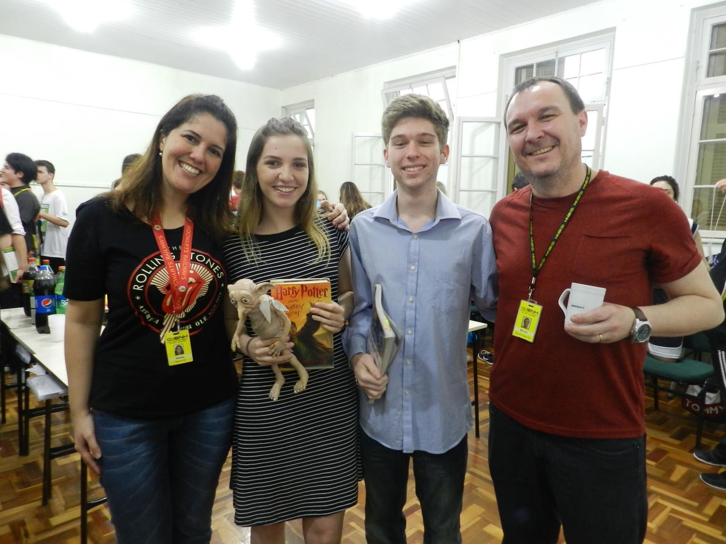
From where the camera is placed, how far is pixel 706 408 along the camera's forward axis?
3400mm

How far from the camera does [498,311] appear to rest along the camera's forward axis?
140cm

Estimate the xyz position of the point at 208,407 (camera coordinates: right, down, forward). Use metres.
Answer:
(-0.48, 0.42, 1.38)

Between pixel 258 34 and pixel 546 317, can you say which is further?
pixel 258 34

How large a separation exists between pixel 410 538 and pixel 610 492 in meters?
1.35

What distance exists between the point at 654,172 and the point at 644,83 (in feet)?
3.05

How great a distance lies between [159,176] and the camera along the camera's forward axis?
1.38 meters

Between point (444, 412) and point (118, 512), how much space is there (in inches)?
39.8

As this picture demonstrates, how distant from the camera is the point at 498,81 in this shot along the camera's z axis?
5.91 meters

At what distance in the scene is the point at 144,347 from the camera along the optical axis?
1.28 metres

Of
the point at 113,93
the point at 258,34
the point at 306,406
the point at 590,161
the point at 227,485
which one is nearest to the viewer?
the point at 306,406

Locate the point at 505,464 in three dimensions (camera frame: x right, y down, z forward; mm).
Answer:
(445, 602, 1395)

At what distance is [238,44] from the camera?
6.55 metres

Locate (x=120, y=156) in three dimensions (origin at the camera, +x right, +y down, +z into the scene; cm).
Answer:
(-415, -197, 761)

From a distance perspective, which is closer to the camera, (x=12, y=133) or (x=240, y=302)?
(x=240, y=302)

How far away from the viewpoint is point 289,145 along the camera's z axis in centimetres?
141

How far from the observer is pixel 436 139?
4.70ft

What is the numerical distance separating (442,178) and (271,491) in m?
6.22

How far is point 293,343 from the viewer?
131cm

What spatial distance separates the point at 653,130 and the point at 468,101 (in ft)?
7.98

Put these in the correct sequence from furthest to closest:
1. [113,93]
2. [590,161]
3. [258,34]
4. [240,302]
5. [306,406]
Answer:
[113,93]
[258,34]
[590,161]
[306,406]
[240,302]

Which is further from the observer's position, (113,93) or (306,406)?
(113,93)

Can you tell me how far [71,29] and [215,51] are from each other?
1919mm
